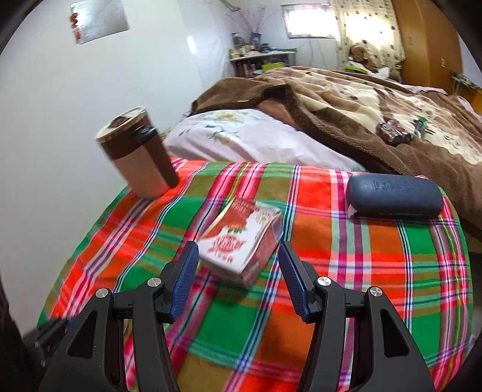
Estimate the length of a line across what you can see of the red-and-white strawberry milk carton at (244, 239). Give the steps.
Real span: about 5.5 cm
Endpoints: (215, 219), (269, 257)
Apparent span = sqrt((269 - 215)^2 + (257 - 219)^2) = 66 px
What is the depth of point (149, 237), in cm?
21.3
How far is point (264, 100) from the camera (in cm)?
61.9
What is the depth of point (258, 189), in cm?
22.2
